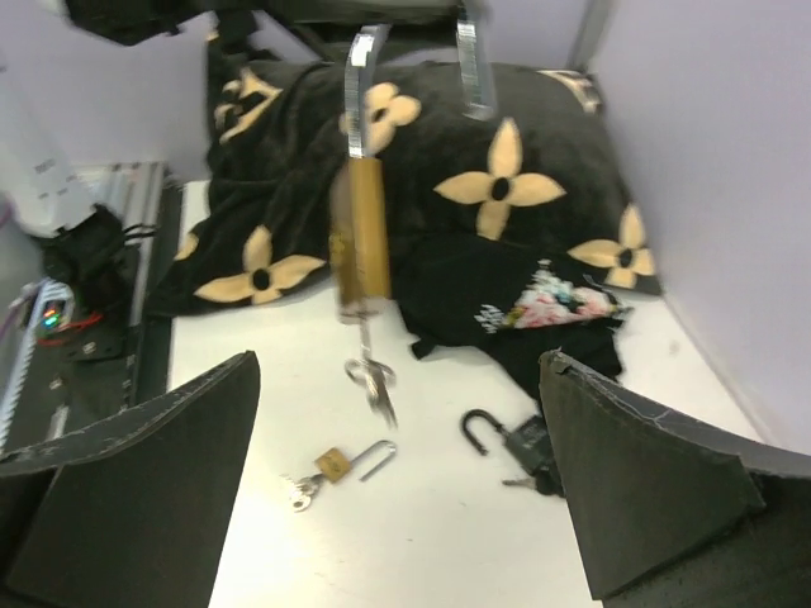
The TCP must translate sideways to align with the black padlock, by 138mm right.
